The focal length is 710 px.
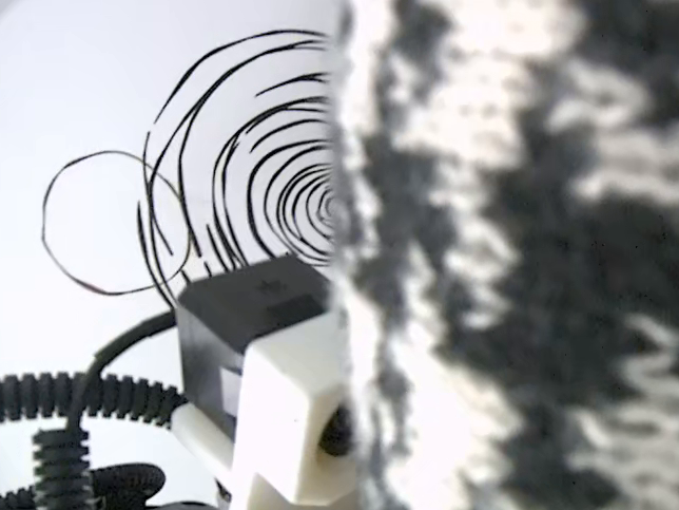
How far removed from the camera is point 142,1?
0.727m

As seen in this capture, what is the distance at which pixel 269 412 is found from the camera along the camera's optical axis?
0.514ft

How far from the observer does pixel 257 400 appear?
6.24 inches

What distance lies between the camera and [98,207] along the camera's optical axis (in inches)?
29.92

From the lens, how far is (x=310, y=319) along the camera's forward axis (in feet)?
0.548

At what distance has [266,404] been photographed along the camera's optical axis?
157mm

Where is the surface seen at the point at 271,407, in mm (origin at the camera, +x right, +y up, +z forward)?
(-13, -29, 156)

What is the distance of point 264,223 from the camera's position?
0.770m

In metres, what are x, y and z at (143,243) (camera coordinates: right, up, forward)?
(-0.167, 0.005, 0.768)

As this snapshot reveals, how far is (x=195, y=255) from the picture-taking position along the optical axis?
2.535 feet

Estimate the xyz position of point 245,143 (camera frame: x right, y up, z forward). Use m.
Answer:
(-0.076, 0.094, 0.752)

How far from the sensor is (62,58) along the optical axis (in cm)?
73.5
